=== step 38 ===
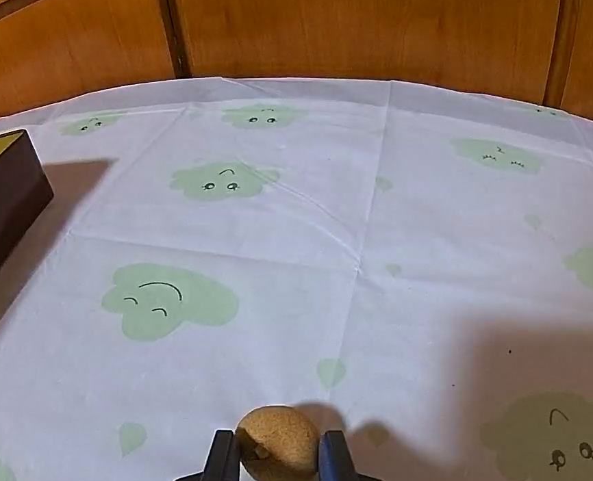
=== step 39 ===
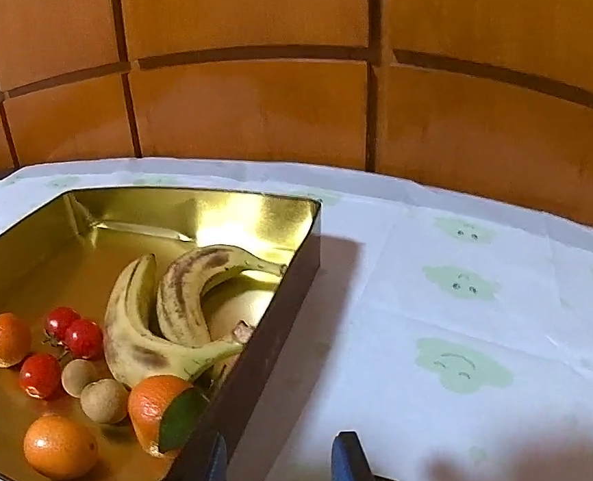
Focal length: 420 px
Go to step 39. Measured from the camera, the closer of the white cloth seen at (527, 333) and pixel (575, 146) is the white cloth seen at (527, 333).
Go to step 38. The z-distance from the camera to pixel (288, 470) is 4.3 in.
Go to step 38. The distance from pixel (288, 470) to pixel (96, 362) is 3.8 in.
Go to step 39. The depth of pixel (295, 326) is 11.3 in.
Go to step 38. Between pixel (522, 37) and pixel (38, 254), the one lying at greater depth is pixel (522, 37).
